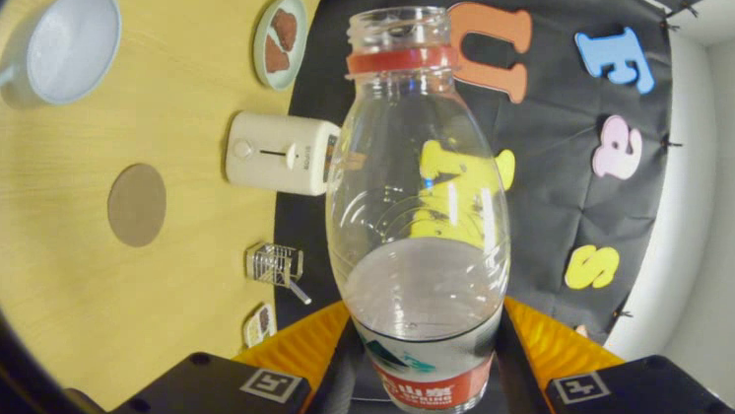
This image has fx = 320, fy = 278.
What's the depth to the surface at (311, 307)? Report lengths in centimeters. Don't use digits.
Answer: ninety-two centimetres
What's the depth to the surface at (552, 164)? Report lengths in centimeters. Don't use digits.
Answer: ninety-two centimetres
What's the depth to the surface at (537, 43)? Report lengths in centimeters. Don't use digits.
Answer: eighty-three centimetres
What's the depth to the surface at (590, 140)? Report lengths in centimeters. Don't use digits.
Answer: ninety-one centimetres
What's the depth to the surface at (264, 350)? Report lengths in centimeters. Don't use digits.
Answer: ten centimetres
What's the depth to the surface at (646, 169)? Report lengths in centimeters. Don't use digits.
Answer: ninety-four centimetres
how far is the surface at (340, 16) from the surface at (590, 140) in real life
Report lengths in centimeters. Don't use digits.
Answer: ninety-five centimetres
